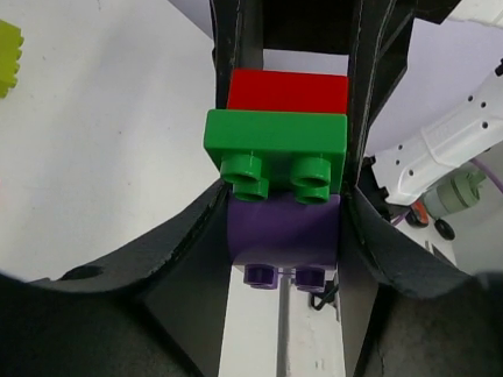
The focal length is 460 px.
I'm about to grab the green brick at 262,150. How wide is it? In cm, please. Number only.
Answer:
3.0
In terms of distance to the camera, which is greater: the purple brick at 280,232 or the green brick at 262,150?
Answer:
purple brick
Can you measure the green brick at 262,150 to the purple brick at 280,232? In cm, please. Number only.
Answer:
3.2
